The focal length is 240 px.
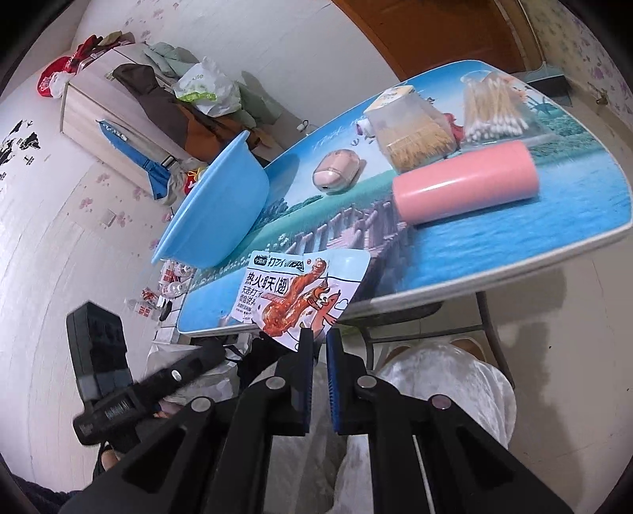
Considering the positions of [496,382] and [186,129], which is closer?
[496,382]

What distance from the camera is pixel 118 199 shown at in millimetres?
1022

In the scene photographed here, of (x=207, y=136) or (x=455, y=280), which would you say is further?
(x=207, y=136)

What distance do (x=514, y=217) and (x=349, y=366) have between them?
118 mm

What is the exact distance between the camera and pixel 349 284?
13.2 cm

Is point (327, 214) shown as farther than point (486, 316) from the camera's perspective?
No

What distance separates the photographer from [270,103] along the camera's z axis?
1.193 m

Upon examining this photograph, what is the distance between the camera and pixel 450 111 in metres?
0.177

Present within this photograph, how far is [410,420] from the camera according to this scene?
0.063 m

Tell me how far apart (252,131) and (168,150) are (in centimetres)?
45.9

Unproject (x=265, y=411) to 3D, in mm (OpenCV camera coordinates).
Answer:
(-16, 44, 65)

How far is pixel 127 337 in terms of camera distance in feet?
3.053

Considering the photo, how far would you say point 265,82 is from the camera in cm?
118.4

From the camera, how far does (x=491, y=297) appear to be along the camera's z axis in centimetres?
54.8

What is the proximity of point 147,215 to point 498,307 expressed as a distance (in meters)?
1.712

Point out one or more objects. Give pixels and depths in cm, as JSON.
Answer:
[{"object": "toothpick box", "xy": [412, 131], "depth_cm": 15.8}, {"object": "small pink case", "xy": [336, 170], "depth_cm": 20.3}, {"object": "cotton-swab box", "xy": [495, 107], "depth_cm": 11.7}, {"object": "pink cylinder", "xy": [467, 186], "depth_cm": 10.4}]

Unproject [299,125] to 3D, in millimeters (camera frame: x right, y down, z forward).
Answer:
(-126, -1018, 1471)

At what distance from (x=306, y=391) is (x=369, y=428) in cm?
2.5
